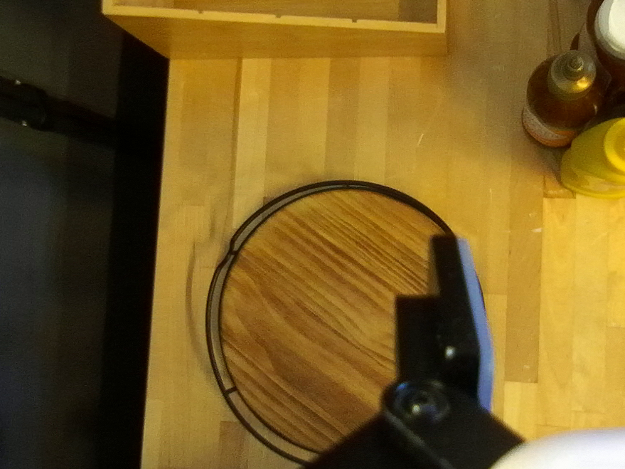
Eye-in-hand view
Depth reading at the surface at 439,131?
66.5 cm
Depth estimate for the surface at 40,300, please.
80.4 cm
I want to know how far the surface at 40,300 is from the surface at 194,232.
20.8 cm
